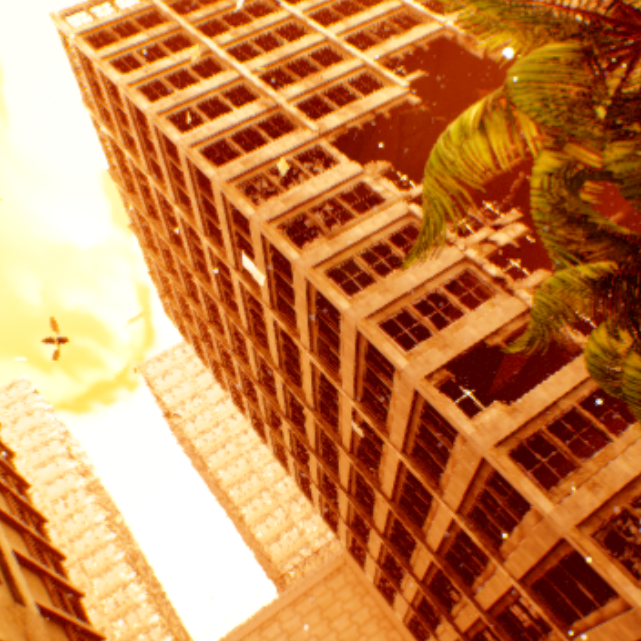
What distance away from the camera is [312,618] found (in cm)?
5409

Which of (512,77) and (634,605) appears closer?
(512,77)

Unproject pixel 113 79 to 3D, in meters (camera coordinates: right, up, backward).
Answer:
(-10.06, 11.45, -29.70)

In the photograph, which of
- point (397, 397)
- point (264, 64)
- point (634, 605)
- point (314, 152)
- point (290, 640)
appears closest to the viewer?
point (634, 605)

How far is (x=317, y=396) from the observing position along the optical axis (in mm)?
27769

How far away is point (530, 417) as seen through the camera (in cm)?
1742

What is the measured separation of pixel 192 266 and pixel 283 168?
15.4 metres

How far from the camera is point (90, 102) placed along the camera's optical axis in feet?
122

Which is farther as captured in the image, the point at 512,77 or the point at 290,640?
the point at 290,640

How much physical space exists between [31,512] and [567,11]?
37.8 meters

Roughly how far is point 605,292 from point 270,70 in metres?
26.4

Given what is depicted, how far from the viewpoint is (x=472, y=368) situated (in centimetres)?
2158

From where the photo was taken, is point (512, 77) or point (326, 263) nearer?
point (512, 77)

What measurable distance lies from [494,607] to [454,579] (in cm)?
203

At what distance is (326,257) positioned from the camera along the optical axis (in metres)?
21.8

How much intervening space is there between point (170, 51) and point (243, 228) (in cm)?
1197

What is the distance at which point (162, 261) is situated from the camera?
138 feet

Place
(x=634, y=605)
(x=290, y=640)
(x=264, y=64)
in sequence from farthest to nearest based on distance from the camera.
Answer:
1. (x=290, y=640)
2. (x=264, y=64)
3. (x=634, y=605)

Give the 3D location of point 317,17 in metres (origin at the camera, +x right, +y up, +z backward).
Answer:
(-0.24, 16.10, -34.17)

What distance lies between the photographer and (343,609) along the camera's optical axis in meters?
54.6

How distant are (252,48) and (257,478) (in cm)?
5450

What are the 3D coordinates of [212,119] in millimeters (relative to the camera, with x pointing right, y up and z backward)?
(-5388, 9671, -30104)

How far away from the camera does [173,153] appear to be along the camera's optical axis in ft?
98.0
